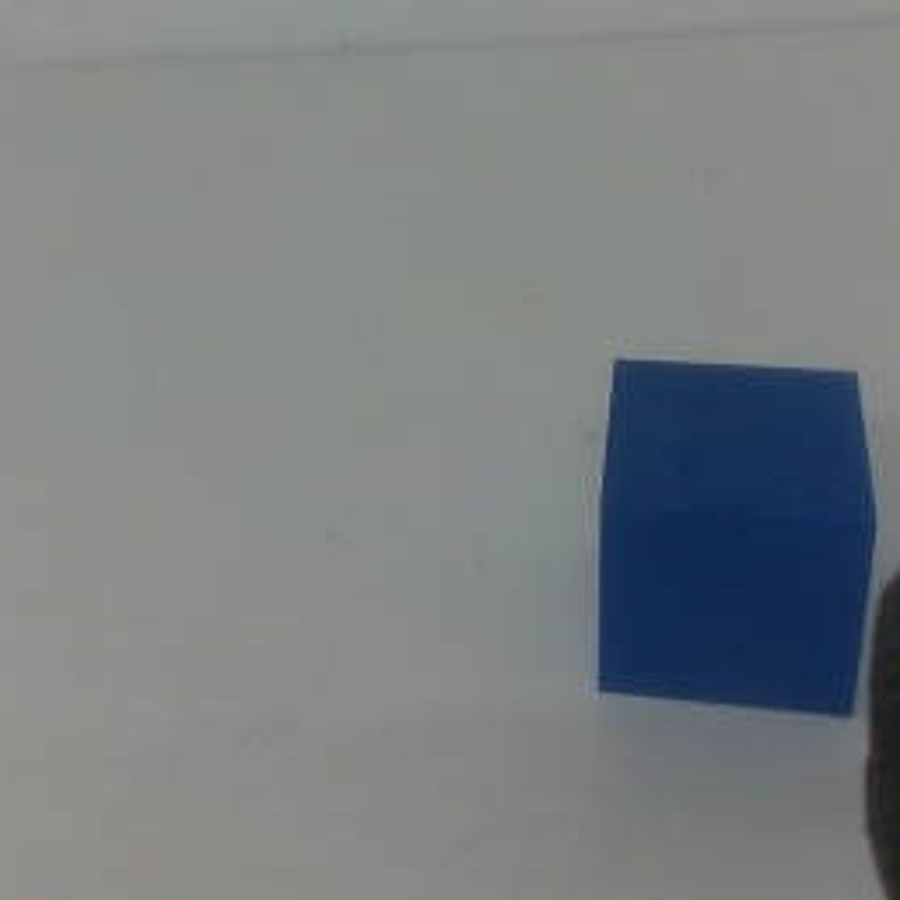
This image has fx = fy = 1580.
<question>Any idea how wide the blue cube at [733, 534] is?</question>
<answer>5 centimeters</answer>
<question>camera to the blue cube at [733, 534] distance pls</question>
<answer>30 centimeters</answer>
